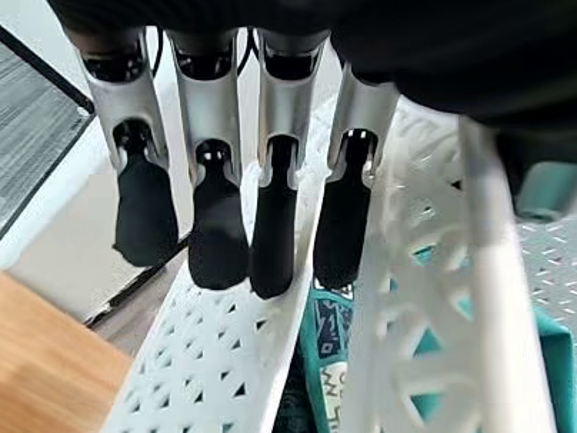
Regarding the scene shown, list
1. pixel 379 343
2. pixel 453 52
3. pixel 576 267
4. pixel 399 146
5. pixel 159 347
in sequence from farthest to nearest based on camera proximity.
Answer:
pixel 576 267, pixel 159 347, pixel 399 146, pixel 379 343, pixel 453 52

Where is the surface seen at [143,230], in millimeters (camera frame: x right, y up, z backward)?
(-32, -3, -98)

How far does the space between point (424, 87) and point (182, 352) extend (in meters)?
0.131

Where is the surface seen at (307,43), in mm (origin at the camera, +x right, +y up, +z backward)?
(3, 31, -82)

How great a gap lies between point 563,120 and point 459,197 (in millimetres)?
30

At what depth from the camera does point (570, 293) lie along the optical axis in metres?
0.259

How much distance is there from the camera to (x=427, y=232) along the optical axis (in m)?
0.093

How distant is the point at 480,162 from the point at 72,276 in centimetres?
38.3

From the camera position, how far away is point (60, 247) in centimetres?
37.5

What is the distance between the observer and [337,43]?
0.220ft

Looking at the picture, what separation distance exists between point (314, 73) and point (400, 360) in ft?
0.205

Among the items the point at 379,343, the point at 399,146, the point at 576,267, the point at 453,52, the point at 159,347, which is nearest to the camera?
the point at 453,52

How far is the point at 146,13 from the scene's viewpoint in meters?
0.067

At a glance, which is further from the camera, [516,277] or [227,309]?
[227,309]

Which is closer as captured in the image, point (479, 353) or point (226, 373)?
point (479, 353)

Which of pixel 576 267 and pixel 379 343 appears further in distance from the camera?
pixel 576 267

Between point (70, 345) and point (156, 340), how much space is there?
219mm

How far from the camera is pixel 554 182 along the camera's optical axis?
8.3cm

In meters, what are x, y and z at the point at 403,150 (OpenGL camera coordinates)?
(0.029, 0.016, -0.115)

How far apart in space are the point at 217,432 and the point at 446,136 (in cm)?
9.3

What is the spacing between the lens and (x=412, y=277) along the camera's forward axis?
89 mm

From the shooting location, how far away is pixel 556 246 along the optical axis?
25.0 centimetres

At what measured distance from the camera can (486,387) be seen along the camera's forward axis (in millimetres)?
65
